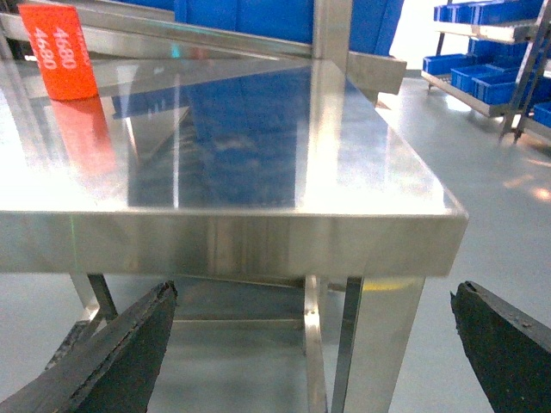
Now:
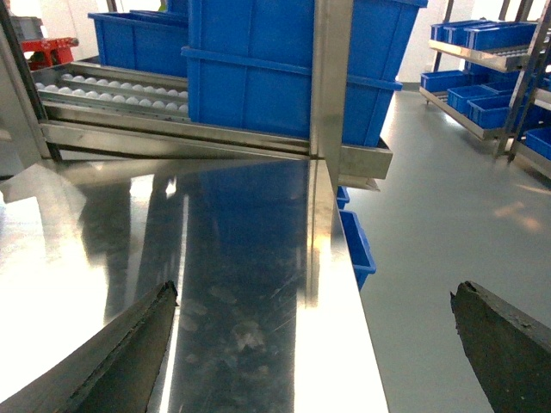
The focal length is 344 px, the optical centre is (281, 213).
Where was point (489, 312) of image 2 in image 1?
on the gripper
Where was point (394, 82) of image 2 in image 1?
out of view
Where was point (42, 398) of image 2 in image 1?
on the gripper
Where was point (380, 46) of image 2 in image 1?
out of view
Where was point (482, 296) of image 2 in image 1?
on the gripper
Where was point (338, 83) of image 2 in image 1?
out of view
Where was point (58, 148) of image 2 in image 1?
[23, 49]
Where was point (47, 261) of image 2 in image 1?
out of view
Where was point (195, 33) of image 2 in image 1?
out of view
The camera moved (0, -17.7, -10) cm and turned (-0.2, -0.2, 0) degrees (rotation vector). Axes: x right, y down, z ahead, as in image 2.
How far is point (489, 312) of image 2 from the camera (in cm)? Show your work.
Match in image 1: it moves with the camera, so can't triangulate
Depth ≈ 8.2 cm
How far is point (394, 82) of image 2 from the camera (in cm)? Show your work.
Match in image 1: out of view, so can't triangulate
Depth ≈ 72.8 cm
